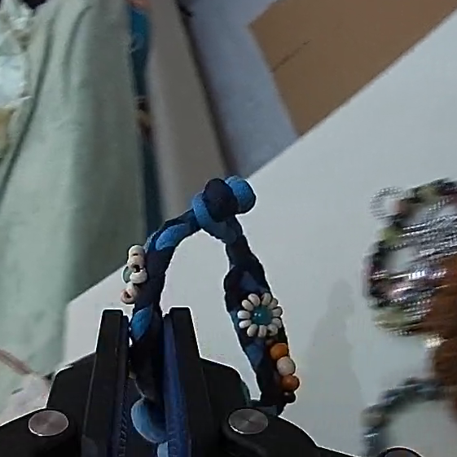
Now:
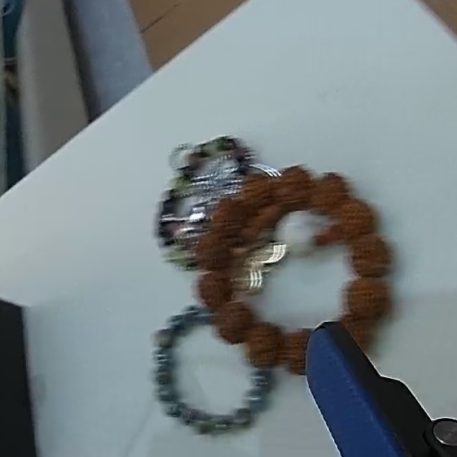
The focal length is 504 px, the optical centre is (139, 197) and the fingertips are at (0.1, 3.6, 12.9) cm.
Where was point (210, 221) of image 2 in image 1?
[439, 279]
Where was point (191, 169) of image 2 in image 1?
[402, 217]
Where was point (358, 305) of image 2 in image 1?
out of view
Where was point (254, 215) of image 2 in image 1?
out of view
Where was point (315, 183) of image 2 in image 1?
out of view
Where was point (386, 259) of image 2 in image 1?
out of view
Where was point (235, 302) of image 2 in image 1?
out of view
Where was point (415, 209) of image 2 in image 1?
out of view
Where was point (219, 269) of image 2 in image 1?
[455, 336]
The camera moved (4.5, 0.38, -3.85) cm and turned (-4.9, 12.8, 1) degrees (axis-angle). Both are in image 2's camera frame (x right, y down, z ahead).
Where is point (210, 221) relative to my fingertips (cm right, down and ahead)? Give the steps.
Match in image 1: (439, 279)
Lens distortion: too large to triangulate
Depth by eye ≈ 22.7 cm
Right of the camera = (x - centre x) * depth / focal length = (210 - 139) * 22.7 / 504 = 3.2 cm
Down from the camera = (y - centre y) * depth / focal length = (221 - 197) * 22.7 / 504 = 1.1 cm
From the fingertips = (right, down, depth) - fingertips = (3.2, 1.1, 22.7) - (0.1, 3.6, 12.9) = (3.1, -2.5, 9.8) cm
Between the fingers? no
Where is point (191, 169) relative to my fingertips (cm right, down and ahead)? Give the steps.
Match in image 1: (402, 217)
Lens distortion: too large to triangulate
Depth by eye ≈ 27.3 cm
Right of the camera = (x - centre x) * depth / focal length = (191 - 139) * 27.3 / 504 = 2.8 cm
Down from the camera = (y - centre y) * depth / focal length = (169 - 197) * 27.3 / 504 = -1.5 cm
From the fingertips = (right, down, depth) - fingertips = (2.8, -1.5, 27.3) - (0.1, 3.6, 12.9) = (2.7, -5.1, 14.4) cm
Between the fingers? no
